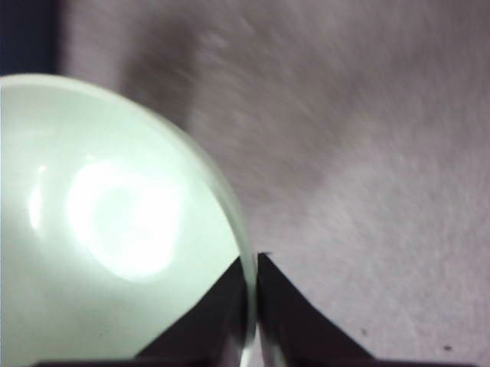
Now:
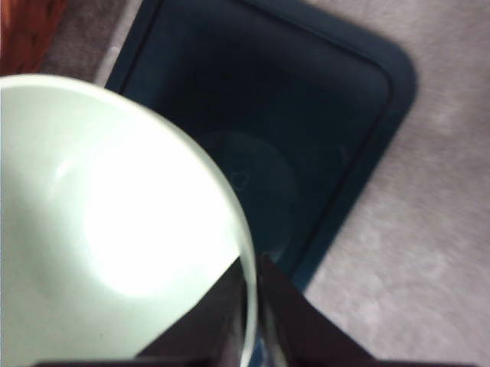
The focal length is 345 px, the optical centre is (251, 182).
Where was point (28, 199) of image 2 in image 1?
out of view
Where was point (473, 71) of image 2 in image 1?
out of view
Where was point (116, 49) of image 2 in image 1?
out of view
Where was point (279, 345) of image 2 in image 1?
on the gripper
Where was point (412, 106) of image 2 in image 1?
out of view
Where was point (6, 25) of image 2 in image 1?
out of view
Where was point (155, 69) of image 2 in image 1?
out of view
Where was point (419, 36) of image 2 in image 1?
out of view
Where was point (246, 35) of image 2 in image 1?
out of view
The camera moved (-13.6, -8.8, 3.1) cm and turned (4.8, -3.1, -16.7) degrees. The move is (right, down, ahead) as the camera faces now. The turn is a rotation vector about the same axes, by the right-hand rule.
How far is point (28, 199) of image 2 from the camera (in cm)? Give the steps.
Match in image 1: out of view, so can't triangulate
Depth by eye ≈ 15.2 cm
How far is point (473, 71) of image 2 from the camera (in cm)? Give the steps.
Match in image 1: out of view, so can't triangulate
Depth by eye ≈ 17.6 cm
